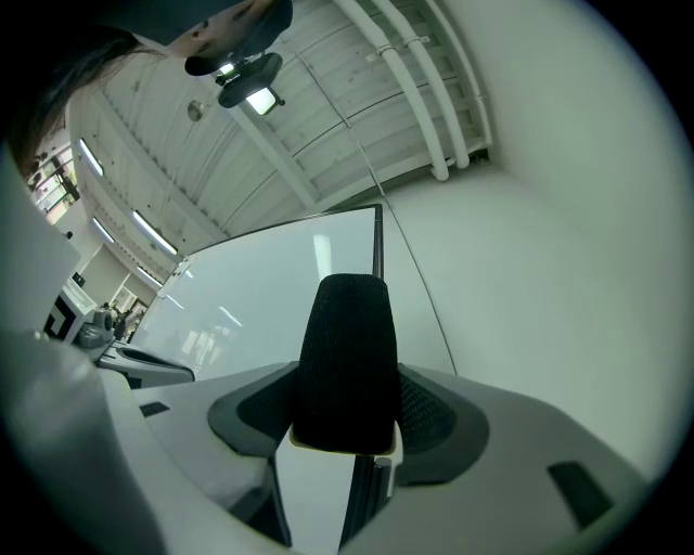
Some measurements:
> Check: the spot at (204, 236) nearer than 500 centimetres to camera? Reply YES or NO.
YES
> How far are the spot at (483, 223) and the spot at (337, 190) from each other? Roughly is fine. Don't use digits.
One hundred twenty-two centimetres
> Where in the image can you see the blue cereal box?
Blue cereal box not found
> Find the whiteboard and give the pixel.
(271, 292)
